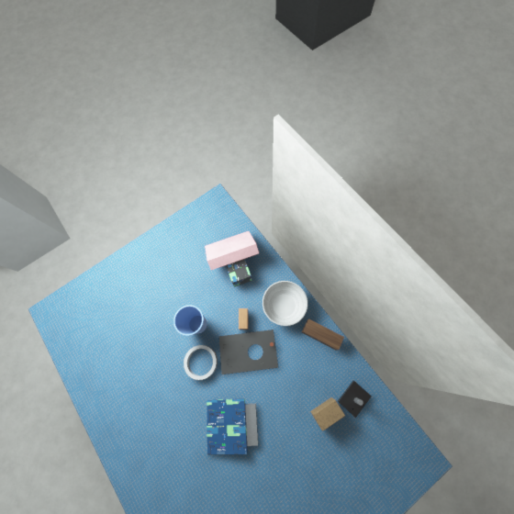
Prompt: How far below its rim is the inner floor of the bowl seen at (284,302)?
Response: around 5.0 centimetres

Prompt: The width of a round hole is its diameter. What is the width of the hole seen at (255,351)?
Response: around 4.5 centimetres

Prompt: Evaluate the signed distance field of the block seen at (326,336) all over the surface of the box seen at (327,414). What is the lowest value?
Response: around 12.7 centimetres

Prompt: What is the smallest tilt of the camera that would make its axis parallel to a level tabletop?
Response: around 71 deg

